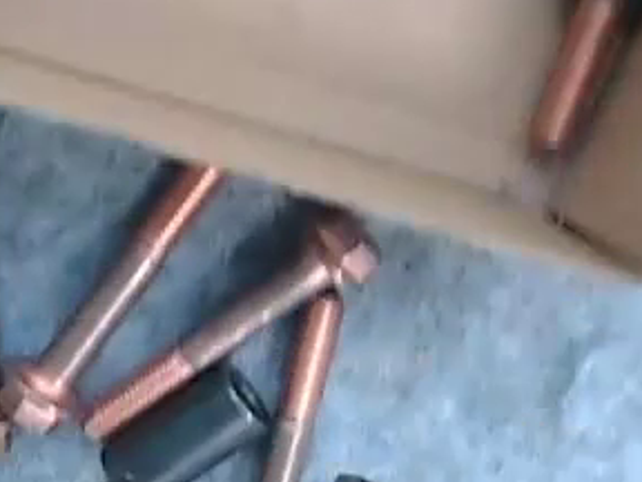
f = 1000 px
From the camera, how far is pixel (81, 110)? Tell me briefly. Maybe 16.7 centimetres.
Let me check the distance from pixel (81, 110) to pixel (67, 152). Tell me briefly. Around 4.4 centimetres.
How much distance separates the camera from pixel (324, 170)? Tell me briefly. It's 17.9 centimetres away.
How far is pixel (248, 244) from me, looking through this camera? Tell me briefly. Maybe 21.4 centimetres.
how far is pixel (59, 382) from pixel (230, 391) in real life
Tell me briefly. Estimated: 3.7 centimetres.
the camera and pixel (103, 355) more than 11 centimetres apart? yes
